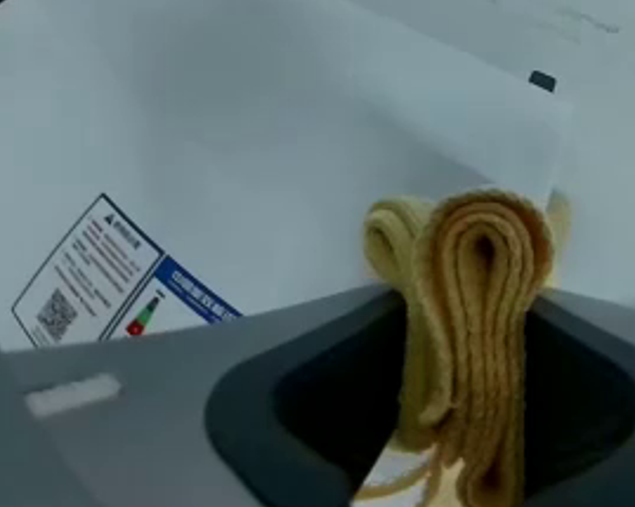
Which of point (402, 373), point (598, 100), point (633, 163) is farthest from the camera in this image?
point (633, 163)

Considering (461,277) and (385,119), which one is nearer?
(461,277)

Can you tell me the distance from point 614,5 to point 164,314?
345 mm

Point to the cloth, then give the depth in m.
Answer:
(468, 314), 0.088 m

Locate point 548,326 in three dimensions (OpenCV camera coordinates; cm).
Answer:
(5.2, 2.1, 7.7)

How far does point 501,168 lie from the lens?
0.492 feet

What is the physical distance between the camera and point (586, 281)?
1.755 feet

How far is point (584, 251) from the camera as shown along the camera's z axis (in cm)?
46.2

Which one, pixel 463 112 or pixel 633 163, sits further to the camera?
pixel 633 163

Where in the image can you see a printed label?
(102, 277)

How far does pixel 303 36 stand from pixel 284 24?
0.017 metres

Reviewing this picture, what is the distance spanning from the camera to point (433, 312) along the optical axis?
9.1 cm

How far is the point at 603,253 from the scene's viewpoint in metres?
0.441

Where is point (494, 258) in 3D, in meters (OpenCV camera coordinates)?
(0.039, 0.003, 0.077)

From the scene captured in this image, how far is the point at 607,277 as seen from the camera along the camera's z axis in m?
0.486

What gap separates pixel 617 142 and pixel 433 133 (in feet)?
0.884

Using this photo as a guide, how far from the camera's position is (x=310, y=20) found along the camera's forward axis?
19.4 cm

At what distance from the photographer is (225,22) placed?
0.203 metres

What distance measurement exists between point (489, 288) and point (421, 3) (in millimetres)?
327
